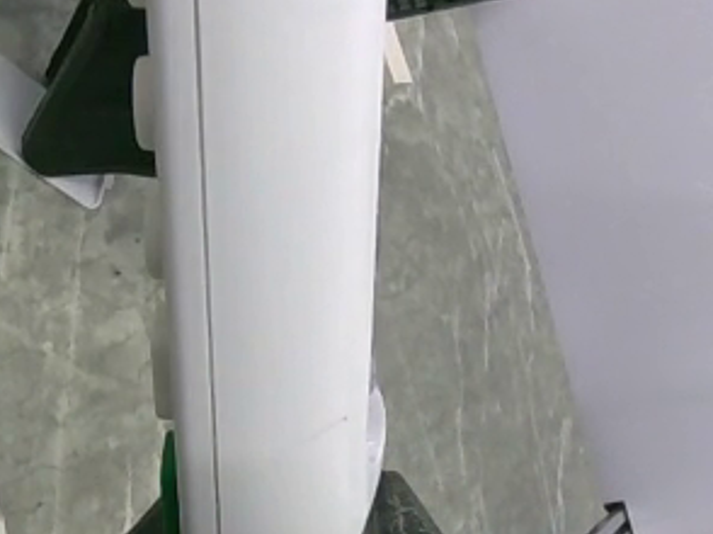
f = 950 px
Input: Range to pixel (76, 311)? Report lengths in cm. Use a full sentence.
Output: Pixel (76, 311) appears at a camera distance of 30.4 centimetres.
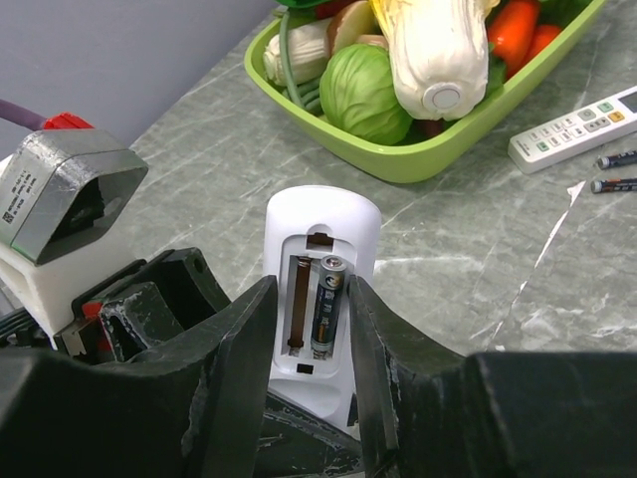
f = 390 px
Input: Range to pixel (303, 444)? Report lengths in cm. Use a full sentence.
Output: Pixel (303, 444) appears at a camera distance of 16.3 centimetres.
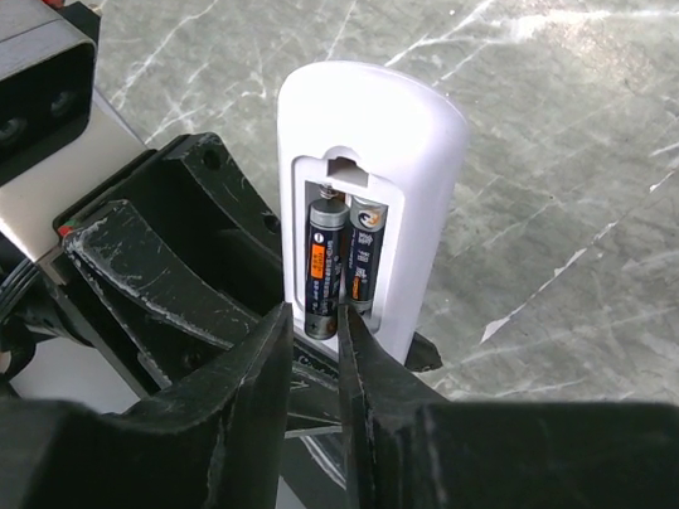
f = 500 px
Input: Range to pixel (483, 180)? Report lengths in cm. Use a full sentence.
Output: Pixel (483, 180) appears at a camera distance of 31.2 centimetres.
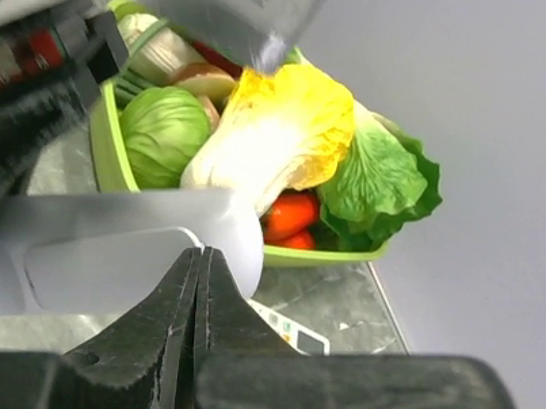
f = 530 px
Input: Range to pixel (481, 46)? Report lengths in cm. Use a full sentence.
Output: Pixel (481, 46) appears at a camera distance of 64.0 centimetres.
